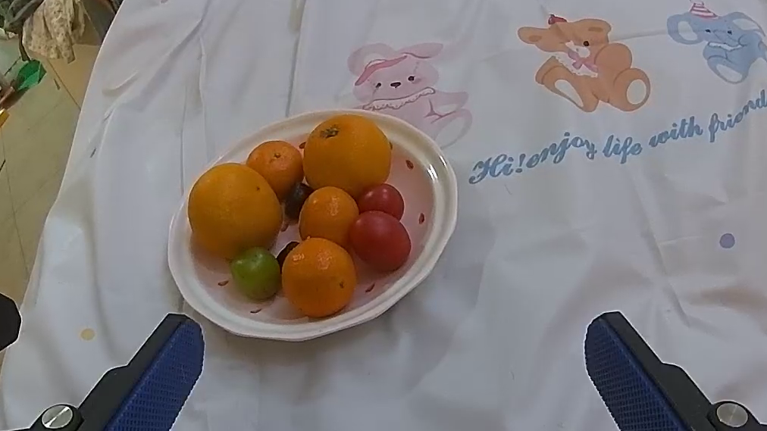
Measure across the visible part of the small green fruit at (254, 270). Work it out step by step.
Real span ≈ 3.3 cm
Edges: (246, 250), (266, 300)
Span in pixels = √((266 - 246)² + (300 - 250)²) = 54 px
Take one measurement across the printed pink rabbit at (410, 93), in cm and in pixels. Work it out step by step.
Real span ≈ 9.5 cm
Edges: (353, 95), (463, 92)
Span in pixels = √((463 - 353)² + (95 - 92)²) = 110 px
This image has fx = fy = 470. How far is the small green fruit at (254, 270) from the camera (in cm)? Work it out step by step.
Depth = focal length × real span / span in pixels = 470 × 3.3 / 54 = 28.7 cm
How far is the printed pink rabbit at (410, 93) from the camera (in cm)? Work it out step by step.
Depth = focal length × real span / span in pixels = 470 × 9.5 / 110 = 40.6 cm
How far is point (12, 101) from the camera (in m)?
1.862
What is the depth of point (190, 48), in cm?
48.7
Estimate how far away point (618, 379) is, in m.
0.089
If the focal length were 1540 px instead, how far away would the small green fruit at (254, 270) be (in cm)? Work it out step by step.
Depth = focal length × real span / span in pixels = 1540 × 3.3 / 54 = 94.1 cm
